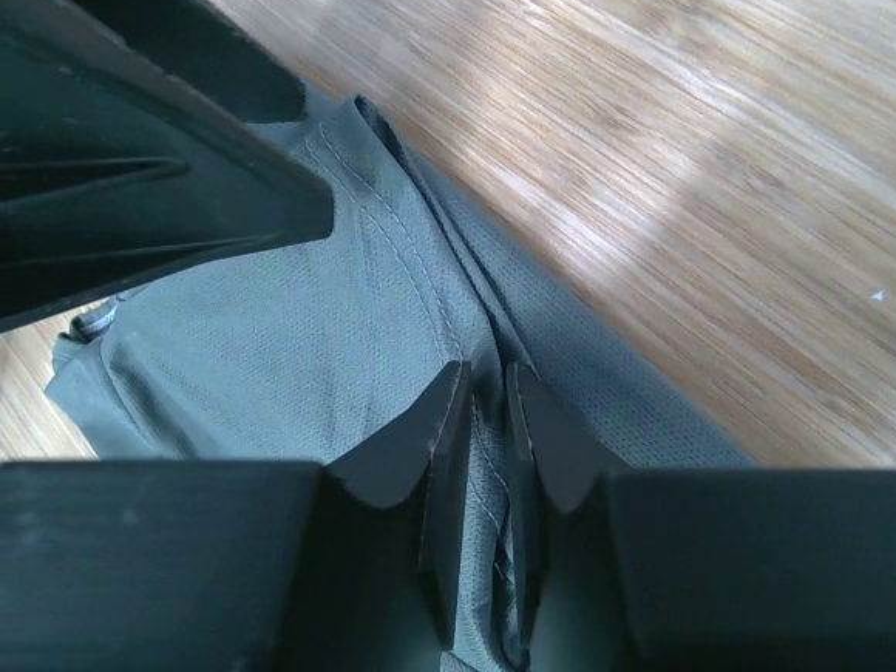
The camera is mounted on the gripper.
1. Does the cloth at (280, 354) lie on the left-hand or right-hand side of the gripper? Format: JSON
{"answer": "left"}
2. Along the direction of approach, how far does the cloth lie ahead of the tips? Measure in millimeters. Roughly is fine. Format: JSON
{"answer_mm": 23}
